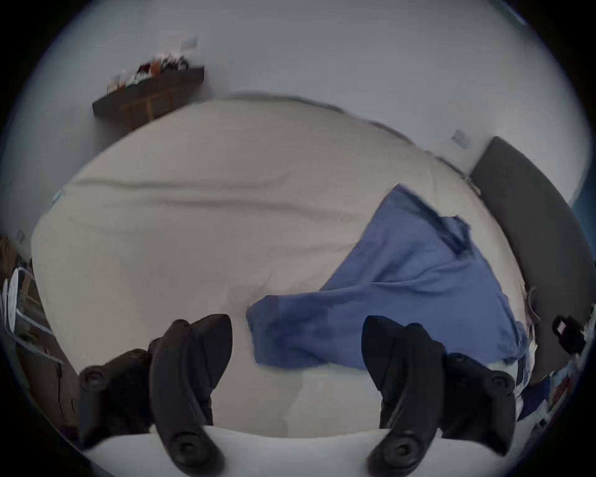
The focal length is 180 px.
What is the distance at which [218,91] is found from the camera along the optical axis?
3.156 ft

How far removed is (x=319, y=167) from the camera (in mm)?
400

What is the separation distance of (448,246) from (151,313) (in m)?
0.56

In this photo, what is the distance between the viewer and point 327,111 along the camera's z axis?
874 millimetres

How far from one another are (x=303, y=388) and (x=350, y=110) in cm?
134.5

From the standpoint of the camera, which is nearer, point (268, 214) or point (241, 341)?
point (241, 341)

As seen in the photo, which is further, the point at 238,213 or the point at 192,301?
the point at 238,213

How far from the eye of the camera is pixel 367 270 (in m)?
0.24

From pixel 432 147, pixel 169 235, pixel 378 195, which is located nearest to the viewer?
pixel 169 235

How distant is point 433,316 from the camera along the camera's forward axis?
0.21 metres

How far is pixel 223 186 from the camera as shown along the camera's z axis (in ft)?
0.97

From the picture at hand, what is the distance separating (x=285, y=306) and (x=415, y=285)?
212 millimetres

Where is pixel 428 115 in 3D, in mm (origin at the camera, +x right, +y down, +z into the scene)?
(883, -835, 784)

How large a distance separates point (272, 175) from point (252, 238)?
0.16 m

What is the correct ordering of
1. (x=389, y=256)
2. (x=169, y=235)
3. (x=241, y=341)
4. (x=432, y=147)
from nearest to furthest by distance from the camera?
(x=241, y=341)
(x=169, y=235)
(x=389, y=256)
(x=432, y=147)

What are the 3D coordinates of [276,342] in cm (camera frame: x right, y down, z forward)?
(-2.2, 10.3, 15.8)

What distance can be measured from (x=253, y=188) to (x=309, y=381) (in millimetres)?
305

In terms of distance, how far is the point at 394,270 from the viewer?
0.25 metres

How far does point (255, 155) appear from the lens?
0.38 metres

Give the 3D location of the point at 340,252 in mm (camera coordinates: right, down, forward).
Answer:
(63, 19, 258)

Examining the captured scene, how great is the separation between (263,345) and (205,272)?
0.363 feet

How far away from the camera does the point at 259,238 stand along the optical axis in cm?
24.4

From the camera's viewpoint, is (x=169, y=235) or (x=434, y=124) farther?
(x=434, y=124)
